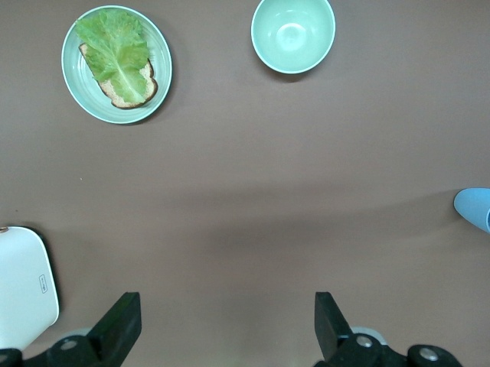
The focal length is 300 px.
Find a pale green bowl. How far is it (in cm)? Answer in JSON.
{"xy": [293, 30], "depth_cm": 51.0}
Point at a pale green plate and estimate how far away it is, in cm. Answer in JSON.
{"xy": [84, 88], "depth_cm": 54.3}
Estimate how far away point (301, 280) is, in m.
0.618
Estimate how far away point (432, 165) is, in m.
0.559
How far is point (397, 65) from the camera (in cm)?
52.5
